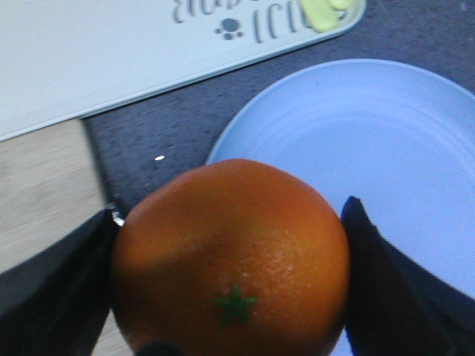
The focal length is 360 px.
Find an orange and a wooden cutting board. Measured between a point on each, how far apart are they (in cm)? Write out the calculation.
Orange: at (231, 257), depth ≈ 8.5 cm
Wooden cutting board: at (50, 185), depth ≈ 21.5 cm
Offset in the image plane ≈ 10.9 cm
Depth offset = 21.5 − 8.5 = 13.0 cm
Straight-line distance = √(offset in the image plane² + depth offset²) = √(10.9² + 13.0²) = 17.0 cm
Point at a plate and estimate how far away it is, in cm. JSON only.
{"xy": [378, 131], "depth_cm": 25.7}
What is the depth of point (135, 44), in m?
0.267
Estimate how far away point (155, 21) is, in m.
0.275
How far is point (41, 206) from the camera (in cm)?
21.1
